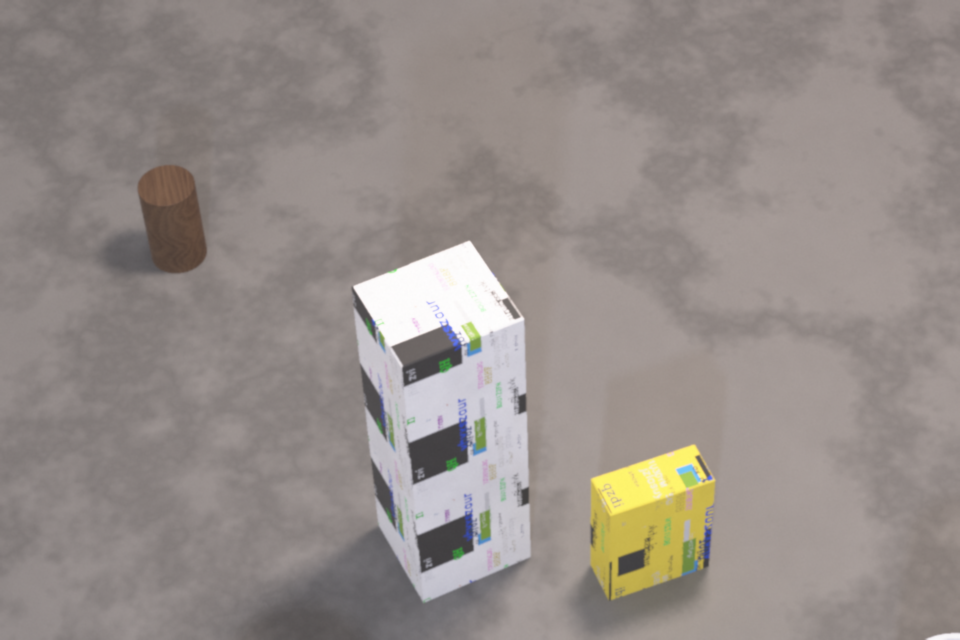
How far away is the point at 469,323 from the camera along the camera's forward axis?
48.12 inches

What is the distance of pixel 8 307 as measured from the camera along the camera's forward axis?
1542mm

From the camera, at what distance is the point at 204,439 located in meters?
1.462

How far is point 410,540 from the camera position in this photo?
134.2cm

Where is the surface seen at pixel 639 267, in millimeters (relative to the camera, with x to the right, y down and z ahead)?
(109, -36, 1547)

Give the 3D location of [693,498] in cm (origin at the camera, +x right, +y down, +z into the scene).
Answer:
(12.5, 10.4, 132.2)

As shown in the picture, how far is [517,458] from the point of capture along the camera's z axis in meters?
1.312

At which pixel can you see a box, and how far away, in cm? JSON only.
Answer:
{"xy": [651, 522], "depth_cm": 132.4}

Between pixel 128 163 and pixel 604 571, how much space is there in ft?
1.643

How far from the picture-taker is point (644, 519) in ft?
4.328

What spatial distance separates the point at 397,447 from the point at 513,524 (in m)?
0.112

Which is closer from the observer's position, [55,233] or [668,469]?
[668,469]

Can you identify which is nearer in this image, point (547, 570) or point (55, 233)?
point (547, 570)

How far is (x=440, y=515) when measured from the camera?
4.319 ft

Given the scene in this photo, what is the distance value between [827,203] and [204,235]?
0.434 meters

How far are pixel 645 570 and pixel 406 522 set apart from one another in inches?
5.84

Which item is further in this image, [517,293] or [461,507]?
[517,293]

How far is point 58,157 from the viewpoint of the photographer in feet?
5.368
